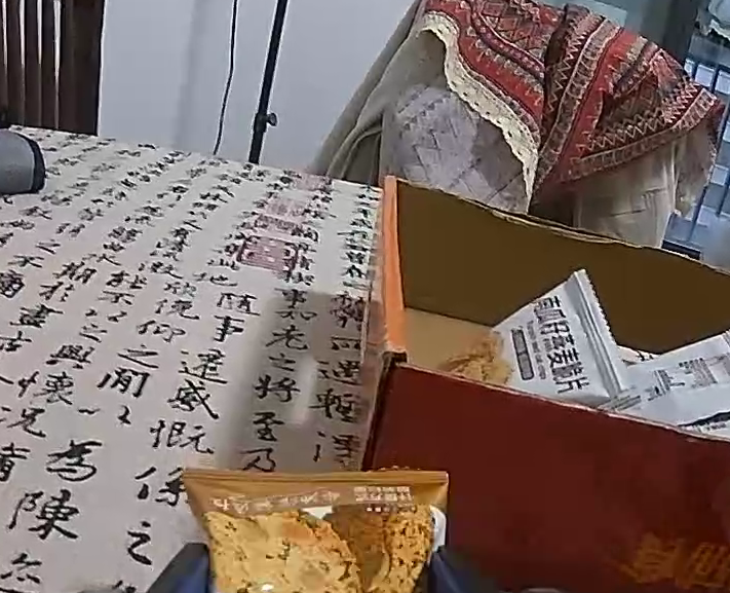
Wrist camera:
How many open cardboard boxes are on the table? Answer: There is one open cardboard box.
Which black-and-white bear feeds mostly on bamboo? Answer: The giant panda
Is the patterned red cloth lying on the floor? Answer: No, it's draped over a chair.
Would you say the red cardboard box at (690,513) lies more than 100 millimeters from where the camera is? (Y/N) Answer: Y
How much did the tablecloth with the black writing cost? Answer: The photo can't tell us what the tablecloth cost.
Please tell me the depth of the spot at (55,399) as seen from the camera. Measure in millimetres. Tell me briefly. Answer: Around 274 millimeters.
